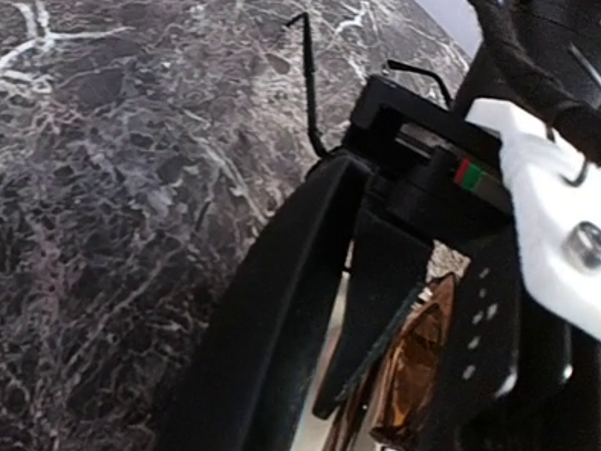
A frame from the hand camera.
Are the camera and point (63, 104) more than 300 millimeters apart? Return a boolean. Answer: False
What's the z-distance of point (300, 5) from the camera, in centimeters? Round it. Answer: 35 centimeters.
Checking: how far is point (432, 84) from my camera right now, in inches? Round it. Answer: 17 inches.
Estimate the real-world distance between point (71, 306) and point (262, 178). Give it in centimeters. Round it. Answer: 11 centimeters.
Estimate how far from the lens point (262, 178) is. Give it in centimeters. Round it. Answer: 24 centimeters.
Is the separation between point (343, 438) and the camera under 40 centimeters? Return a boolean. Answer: True
